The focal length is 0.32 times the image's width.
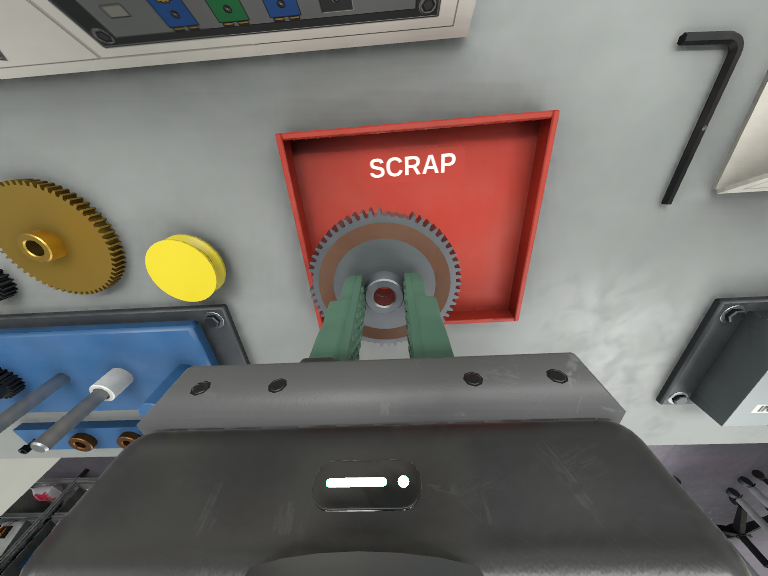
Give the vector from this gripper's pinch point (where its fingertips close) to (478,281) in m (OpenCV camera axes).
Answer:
(0.079, -0.006, 0.063)

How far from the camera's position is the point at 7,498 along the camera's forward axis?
0.822 metres

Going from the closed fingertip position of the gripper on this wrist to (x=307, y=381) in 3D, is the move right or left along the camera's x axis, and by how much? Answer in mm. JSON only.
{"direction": "left", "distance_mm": 20}

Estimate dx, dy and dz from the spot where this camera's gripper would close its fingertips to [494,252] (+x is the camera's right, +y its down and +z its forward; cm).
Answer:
(8.7, -2.8, 5.1)

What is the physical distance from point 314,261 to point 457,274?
0.279 ft

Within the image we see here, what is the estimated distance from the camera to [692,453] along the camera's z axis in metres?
1.782

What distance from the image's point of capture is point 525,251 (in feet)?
0.658

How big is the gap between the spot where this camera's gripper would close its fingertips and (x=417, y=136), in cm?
10.3

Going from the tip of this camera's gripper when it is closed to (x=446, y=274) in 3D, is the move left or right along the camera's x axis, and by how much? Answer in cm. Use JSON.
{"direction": "right", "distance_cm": 3.7}

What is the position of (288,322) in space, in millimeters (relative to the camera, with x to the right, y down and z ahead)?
(-90, 33, 257)

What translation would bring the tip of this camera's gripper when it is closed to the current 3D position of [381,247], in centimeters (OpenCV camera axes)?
(-0.2, -2.3, -1.1)

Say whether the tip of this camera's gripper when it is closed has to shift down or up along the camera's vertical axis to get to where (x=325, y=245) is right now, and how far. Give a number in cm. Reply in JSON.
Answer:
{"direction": "up", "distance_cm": 2.4}

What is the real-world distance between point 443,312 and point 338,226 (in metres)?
0.084

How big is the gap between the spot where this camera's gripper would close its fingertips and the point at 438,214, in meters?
0.078

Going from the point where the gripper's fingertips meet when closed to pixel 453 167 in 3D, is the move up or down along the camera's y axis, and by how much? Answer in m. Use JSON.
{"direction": "up", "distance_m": 0.083}

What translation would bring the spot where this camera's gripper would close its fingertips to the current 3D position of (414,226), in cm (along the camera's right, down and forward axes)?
(1.6, -3.4, -1.7)

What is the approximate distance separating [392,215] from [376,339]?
84 mm

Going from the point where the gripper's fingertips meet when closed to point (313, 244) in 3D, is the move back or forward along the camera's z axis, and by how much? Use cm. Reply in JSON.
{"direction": "forward", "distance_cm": 5.0}

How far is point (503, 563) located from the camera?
38 mm

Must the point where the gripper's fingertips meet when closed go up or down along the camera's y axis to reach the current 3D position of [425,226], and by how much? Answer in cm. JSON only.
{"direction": "up", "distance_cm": 3.4}
